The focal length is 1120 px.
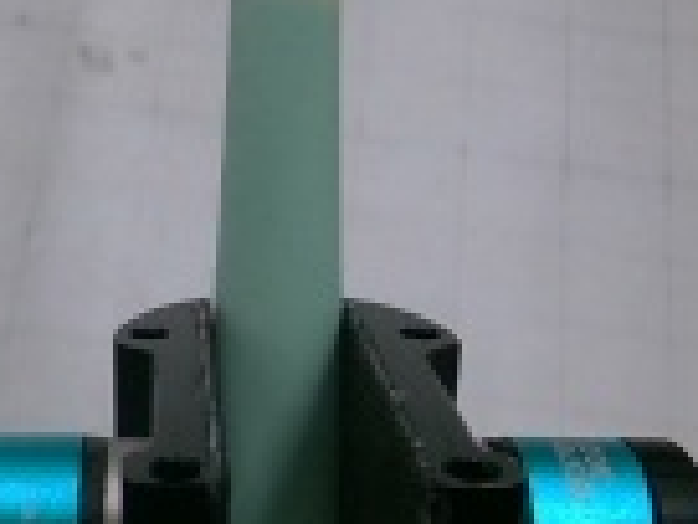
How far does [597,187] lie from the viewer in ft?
0.886

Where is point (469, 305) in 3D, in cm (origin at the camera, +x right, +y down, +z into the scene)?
(2.5, 1.0, 25.2)

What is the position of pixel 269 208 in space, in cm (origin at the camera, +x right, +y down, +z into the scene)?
(-0.7, -0.5, 10.0)

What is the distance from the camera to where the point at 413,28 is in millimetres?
281

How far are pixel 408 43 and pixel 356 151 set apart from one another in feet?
0.109

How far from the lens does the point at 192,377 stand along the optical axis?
88mm

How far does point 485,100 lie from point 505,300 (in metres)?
0.051

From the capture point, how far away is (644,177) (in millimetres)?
273

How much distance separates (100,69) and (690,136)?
140 mm

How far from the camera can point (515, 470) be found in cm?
7.5

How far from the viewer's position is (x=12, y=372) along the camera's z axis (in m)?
0.228

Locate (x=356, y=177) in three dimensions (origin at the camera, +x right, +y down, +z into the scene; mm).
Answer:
(1, -19, 261)

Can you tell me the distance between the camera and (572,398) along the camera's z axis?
0.247m

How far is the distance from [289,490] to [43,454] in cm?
2.5

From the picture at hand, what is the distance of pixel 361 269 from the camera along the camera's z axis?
0.251 meters

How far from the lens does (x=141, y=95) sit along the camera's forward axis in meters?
0.261
